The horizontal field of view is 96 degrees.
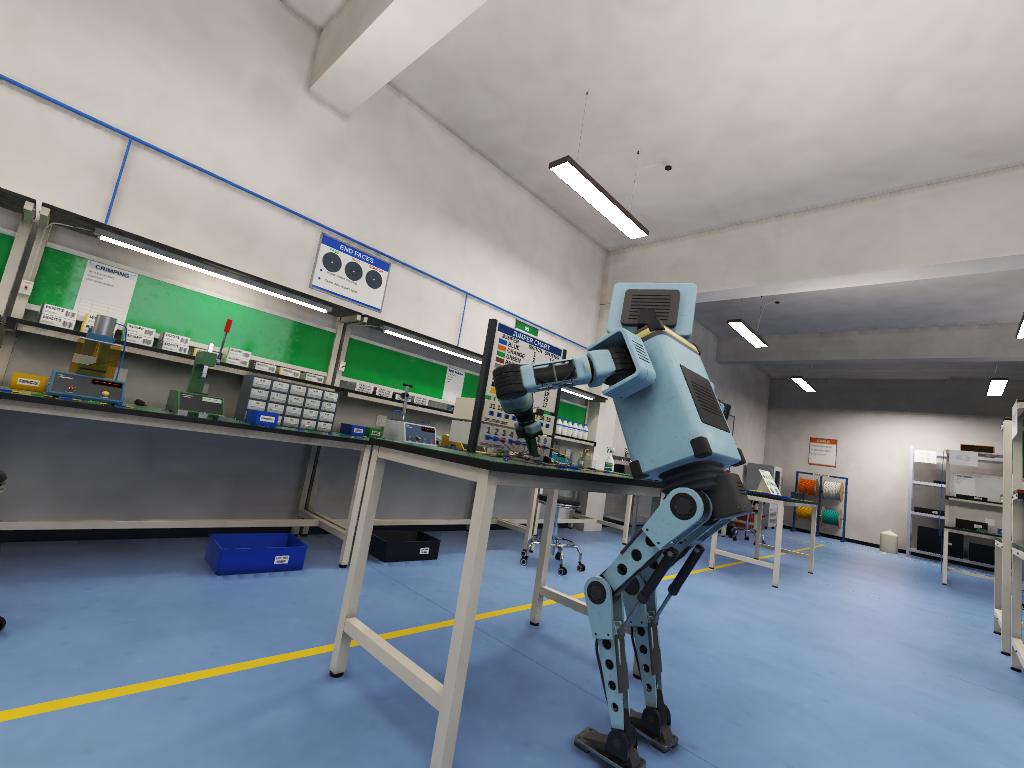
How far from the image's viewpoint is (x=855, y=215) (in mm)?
4192

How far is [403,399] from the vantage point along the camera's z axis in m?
3.608

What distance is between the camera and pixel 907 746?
1.679m

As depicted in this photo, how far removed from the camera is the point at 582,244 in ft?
18.608

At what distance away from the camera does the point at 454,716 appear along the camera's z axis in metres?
1.162

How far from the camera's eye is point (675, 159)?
407.1cm

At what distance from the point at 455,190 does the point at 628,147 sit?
1580 millimetres

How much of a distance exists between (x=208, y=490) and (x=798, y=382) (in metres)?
9.123

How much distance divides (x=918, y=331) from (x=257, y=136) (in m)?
8.728

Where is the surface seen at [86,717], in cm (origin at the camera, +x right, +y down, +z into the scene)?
(-108.5, 85.0, 117.1)

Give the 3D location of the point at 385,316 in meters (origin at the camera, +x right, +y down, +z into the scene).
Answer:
(-1.029, -0.549, 3.736)

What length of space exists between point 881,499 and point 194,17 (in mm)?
12667

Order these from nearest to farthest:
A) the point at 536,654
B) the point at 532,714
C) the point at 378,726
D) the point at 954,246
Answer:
the point at 378,726, the point at 532,714, the point at 536,654, the point at 954,246

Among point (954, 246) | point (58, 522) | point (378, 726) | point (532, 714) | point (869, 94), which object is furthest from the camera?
point (954, 246)

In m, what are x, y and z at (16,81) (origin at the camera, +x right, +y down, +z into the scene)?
(-2.408, -1.470, 2.231)

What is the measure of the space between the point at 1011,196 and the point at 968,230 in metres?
0.322

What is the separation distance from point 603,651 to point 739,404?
31.829 ft

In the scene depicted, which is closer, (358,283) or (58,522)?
(58,522)

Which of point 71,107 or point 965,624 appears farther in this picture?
point 965,624

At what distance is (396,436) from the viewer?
316.6 cm

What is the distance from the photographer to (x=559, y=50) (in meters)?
3.161

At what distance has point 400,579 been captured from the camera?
2644mm

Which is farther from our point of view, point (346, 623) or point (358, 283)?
point (358, 283)
